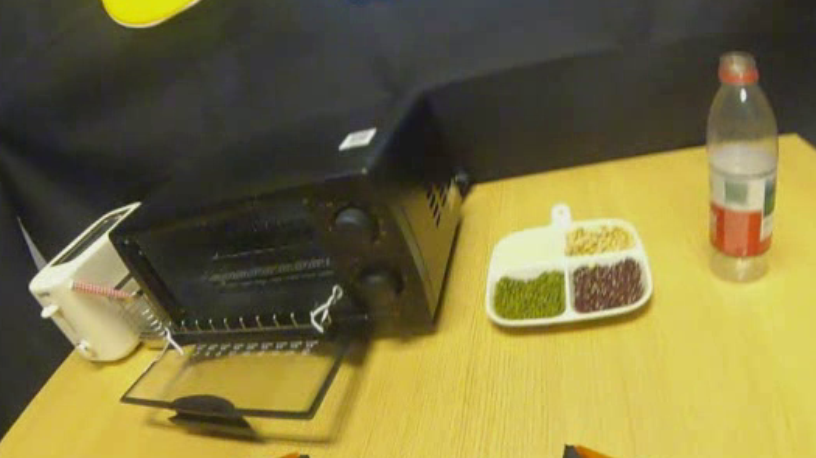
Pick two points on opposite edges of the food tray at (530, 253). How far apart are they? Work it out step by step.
Real size ≈ 15.6 cm
Edges: (489, 275), (644, 251)
Apparent size = √((644 − 489)² + (275 − 251)²) = 157 px
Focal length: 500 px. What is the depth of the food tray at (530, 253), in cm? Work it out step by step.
Depth = focal length × real size / apparent size = 500 × 15.6 / 157 = 49.7 cm
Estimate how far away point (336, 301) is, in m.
0.448
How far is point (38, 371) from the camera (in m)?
1.016
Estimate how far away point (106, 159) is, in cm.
73.5
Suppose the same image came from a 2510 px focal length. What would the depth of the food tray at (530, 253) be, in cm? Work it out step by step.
Depth = focal length × real size / apparent size = 2510 × 15.6 / 157 = 249.4 cm
